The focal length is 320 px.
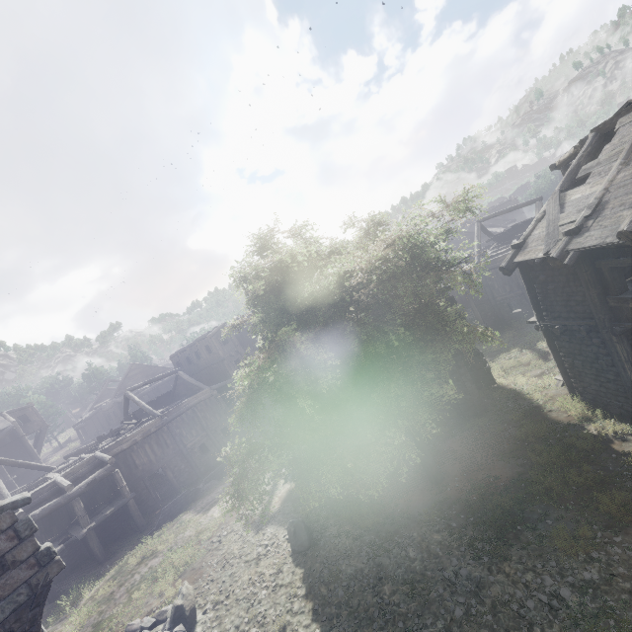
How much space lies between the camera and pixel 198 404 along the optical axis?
2731 centimetres

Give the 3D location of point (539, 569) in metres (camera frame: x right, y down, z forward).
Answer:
(5.59, 6.33, 7.90)

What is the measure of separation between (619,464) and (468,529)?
5.02 m

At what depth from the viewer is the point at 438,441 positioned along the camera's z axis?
49.1 feet

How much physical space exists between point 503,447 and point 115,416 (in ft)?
140

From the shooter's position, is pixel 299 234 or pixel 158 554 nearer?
pixel 299 234

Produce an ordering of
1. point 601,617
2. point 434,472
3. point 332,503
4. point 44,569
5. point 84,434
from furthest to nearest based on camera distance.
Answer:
point 84,434
point 332,503
point 434,472
point 44,569
point 601,617

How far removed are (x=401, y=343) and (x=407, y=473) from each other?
23.5ft

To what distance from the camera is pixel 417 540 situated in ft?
33.4

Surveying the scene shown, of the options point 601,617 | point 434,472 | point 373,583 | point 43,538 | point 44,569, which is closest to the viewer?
point 601,617

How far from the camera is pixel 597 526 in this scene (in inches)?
323

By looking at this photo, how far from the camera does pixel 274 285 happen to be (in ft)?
30.9

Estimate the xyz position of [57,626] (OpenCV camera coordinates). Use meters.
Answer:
(-11.22, 13.49, 13.73)

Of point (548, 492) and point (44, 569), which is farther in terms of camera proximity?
point (548, 492)

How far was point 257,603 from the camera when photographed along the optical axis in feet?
34.2

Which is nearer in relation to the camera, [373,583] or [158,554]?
[373,583]

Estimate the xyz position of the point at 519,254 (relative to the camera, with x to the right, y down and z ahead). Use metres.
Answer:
(7.85, -2.38, 12.16)

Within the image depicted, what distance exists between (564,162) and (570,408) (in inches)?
429

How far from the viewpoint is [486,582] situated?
8141 millimetres

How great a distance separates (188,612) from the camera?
10445 mm

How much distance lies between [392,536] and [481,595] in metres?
3.24

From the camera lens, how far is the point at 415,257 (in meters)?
8.55

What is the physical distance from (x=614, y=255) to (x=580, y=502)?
23.6ft
